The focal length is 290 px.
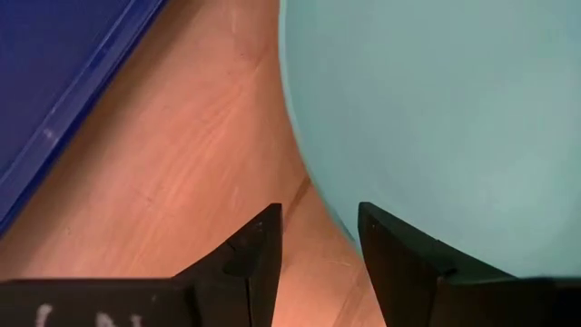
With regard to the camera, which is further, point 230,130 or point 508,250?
point 508,250

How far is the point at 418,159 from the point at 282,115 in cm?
6.7

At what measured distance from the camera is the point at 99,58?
108 mm

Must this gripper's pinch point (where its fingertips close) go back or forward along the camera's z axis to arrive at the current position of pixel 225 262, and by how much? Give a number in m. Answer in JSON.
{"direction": "back", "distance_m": 0.047}

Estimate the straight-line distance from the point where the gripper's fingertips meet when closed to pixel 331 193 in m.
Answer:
0.020

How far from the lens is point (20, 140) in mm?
102

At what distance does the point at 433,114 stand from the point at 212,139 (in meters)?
0.104

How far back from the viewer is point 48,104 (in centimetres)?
10.5

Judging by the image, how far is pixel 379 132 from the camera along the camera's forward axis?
13.5cm

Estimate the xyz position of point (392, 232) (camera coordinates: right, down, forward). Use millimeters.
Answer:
(26, 17, 77)

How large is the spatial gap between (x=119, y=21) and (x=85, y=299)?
11.0 centimetres

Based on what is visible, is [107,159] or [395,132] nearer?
[107,159]

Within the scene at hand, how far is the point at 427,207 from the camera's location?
138 mm

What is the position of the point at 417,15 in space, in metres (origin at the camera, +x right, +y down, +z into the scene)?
(0.060, -0.073, 0.142)

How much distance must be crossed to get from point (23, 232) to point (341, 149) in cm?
12.3

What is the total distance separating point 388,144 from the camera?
0.136 metres

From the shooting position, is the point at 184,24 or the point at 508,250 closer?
the point at 184,24

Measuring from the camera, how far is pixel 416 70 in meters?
0.140

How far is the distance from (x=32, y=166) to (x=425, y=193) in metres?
0.157

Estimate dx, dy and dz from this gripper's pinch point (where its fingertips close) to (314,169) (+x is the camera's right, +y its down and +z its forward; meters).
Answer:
(-0.001, -0.018, 0.015)

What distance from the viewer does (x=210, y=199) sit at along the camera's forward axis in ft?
0.387

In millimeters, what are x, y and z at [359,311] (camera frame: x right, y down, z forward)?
(30, 65, 131)

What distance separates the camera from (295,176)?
0.127 meters

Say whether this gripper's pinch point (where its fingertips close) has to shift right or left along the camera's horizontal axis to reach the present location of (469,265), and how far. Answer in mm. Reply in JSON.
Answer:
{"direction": "right", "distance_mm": 27}
